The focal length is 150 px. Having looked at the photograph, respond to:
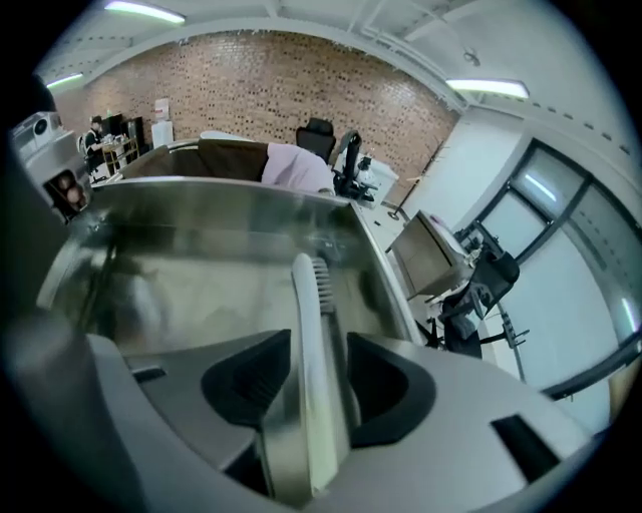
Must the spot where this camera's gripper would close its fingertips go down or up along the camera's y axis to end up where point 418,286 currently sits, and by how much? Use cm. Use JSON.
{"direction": "down", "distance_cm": 24.6}

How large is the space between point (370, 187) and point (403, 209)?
4.844 ft

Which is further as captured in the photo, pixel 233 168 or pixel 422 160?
pixel 422 160

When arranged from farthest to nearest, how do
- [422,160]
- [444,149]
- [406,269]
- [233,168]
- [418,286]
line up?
[422,160] > [444,149] > [406,269] > [418,286] > [233,168]

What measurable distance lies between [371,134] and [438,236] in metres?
2.345

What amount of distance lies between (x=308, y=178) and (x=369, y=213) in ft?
8.751

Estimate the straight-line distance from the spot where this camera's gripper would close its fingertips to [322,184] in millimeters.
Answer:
270

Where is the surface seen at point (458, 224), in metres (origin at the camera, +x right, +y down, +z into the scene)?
(2.138, -0.500, 1.836)

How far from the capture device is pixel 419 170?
2670mm

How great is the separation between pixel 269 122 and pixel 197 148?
9.688 ft

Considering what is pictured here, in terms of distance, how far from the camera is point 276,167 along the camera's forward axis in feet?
1.265

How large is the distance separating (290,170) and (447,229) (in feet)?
6.082

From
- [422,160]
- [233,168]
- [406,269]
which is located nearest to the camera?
[233,168]

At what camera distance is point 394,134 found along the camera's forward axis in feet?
7.296

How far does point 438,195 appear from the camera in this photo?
7.155 feet

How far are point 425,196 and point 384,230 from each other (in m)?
1.174

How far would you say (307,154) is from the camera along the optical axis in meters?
0.365

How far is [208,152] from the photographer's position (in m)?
0.325

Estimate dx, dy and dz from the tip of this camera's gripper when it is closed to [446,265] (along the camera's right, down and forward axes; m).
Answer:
(1.141, 0.017, 1.023)

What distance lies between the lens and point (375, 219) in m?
2.640

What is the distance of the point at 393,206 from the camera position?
10.878ft

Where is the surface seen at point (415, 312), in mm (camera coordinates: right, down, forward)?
(1065, 616, 1479)

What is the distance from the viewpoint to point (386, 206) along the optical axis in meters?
3.257

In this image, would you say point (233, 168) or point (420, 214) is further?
point (420, 214)

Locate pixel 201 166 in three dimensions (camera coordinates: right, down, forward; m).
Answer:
(-0.369, -0.280, 0.354)

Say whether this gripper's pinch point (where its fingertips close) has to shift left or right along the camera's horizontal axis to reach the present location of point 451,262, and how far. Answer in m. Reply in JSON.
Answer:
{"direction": "right", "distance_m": 1.151}

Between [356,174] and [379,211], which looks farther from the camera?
[379,211]
